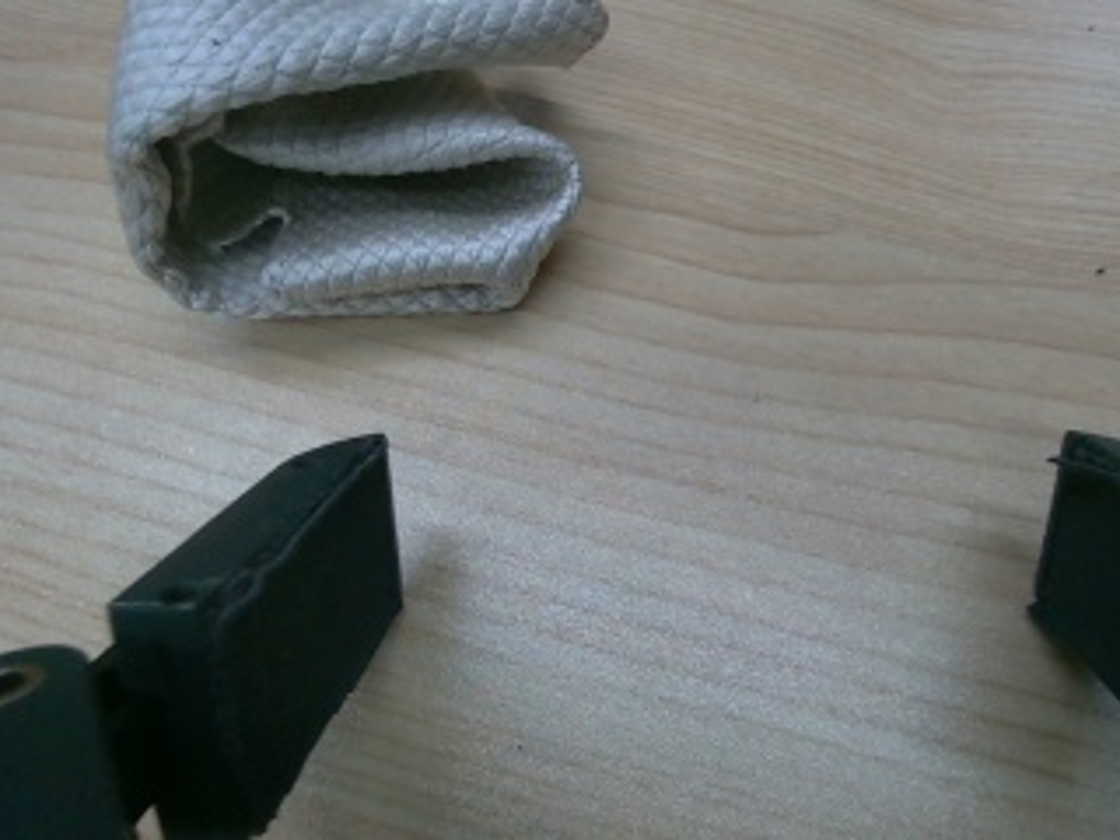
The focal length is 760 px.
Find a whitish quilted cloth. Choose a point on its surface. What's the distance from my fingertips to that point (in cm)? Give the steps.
Where the fingertips would meet: pixel (713, 463), depth ≈ 11.2 cm
Whitish quilted cloth: pixel (341, 190), depth ≈ 11.9 cm
Forward = object depth − fingertip depth = 11.9 − 11.2 = 0.7 cm
Right of the fingertips ≈ -5.8 cm
Down from the fingertips ≈ -4.2 cm
Total distance = √(forward² + right² + down²) = √(0.7² + (-5.8)² + (-4.2)²) = 7.2 cm
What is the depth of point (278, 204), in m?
0.116
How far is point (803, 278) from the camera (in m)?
0.123
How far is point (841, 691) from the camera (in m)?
0.093
